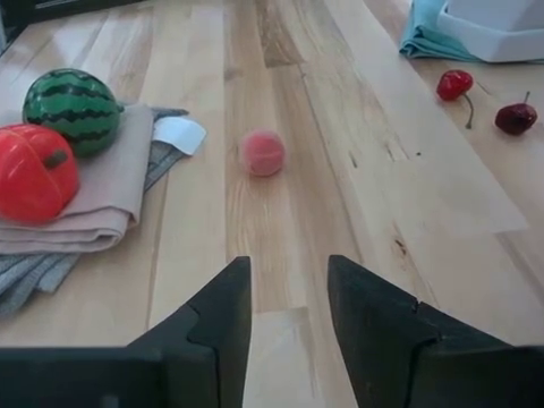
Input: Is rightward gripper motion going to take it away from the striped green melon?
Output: Yes.
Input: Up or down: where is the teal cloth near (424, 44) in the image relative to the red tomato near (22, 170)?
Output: Up.
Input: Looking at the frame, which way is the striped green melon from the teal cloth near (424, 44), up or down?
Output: Down.
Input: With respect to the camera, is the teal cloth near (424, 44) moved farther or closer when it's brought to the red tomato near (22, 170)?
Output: Closer.
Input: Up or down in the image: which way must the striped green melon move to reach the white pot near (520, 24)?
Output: Up.
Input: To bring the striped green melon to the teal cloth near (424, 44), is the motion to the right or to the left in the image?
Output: Right.
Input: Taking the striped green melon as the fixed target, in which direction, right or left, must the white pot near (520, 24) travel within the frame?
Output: Left.
